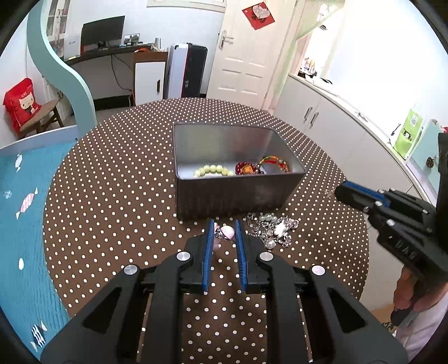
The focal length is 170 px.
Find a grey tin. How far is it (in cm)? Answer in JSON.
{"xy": [232, 196], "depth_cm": 17.2}
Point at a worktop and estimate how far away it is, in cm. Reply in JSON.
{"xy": [112, 196], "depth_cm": 18.0}
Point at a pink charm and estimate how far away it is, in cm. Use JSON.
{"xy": [225, 233], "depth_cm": 12.6}
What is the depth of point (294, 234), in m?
0.200
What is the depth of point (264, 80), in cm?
197.6
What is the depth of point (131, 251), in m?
0.143
